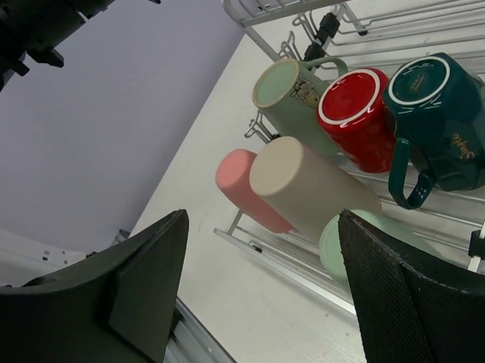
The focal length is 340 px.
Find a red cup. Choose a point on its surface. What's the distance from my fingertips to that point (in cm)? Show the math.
Where the fingertips would meet: pixel (262, 203), depth ≈ 14.9 cm
Red cup: pixel (350, 110), depth ≈ 32.8 cm
Forward = object depth - fingertip depth = 32.8 - 14.9 = 17.9 cm
Right of the fingertips ≈ 8.4 cm
Down from the fingertips ≈ -6.9 cm
Straight-line distance = √(forward² + right² + down²) = √(17.9² + 8.4² + (-6.9)²) = 20.9 cm
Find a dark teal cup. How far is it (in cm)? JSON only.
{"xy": [451, 130], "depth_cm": 24.7}
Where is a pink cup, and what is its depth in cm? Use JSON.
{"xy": [234, 168], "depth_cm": 36.9}
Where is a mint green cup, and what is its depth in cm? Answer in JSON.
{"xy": [287, 93], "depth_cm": 37.6}
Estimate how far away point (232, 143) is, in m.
0.702
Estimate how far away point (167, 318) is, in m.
0.114
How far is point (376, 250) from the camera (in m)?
0.094
